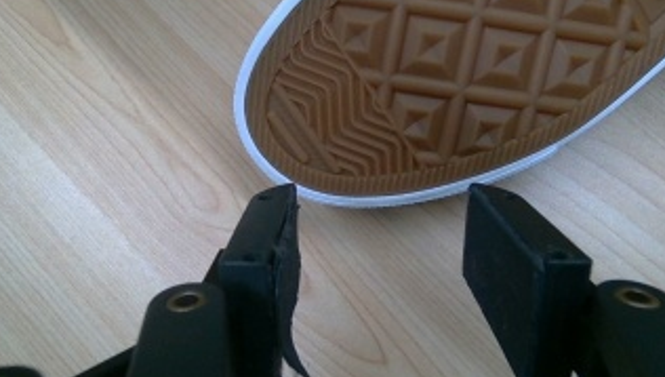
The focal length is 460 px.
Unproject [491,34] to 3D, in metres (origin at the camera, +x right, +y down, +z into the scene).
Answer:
(0.050, -0.048, 0.141)

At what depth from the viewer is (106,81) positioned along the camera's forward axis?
20.4 cm

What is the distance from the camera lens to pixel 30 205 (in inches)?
7.66

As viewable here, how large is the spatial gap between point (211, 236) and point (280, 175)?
4.5 cm

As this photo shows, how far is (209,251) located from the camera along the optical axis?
18.5 centimetres

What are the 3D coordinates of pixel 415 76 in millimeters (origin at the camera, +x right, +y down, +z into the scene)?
(27, -36, 146)

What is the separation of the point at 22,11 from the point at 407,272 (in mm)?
211

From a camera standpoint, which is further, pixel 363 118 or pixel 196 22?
pixel 196 22

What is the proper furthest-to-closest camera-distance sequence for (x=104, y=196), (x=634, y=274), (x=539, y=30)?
(x=104, y=196), (x=634, y=274), (x=539, y=30)

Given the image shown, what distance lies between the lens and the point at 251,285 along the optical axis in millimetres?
74

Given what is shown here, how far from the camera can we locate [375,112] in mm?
150

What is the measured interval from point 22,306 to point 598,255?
0.230 m

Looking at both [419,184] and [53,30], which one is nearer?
[419,184]

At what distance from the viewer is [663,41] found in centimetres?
14.3

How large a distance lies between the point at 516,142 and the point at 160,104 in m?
0.146

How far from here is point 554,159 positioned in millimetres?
183

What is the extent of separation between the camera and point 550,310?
0.071 m

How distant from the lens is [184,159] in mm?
194

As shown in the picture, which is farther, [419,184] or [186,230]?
[186,230]

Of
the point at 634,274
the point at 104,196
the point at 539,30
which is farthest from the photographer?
the point at 104,196

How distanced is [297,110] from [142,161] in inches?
3.21

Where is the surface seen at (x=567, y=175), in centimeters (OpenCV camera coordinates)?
(9.5, -0.5, 18.2)

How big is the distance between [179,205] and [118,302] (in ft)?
0.147
